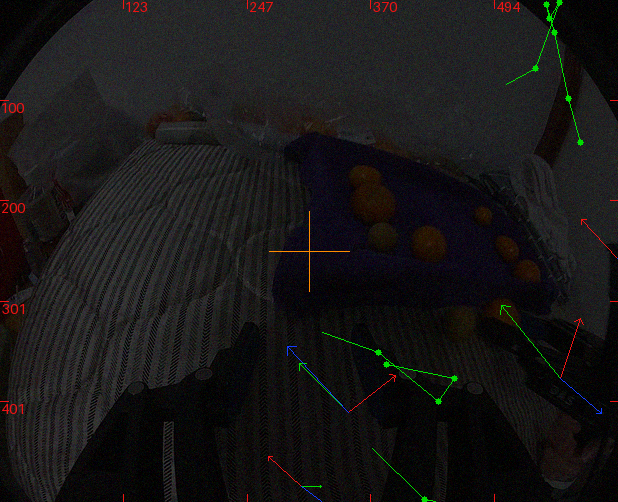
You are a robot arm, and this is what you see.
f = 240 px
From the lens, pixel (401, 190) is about 27.7 cm away.
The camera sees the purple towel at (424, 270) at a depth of 13.7 cm.
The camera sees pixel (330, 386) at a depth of 11.4 cm.
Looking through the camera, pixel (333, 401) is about 10.9 cm away.
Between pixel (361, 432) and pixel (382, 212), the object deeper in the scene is pixel (382, 212).
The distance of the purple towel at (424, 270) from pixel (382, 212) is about 7.3 cm.
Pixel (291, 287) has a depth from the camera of 12.8 cm.
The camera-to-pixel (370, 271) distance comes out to 12.7 cm.
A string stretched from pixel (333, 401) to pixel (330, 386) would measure 0.8 cm.
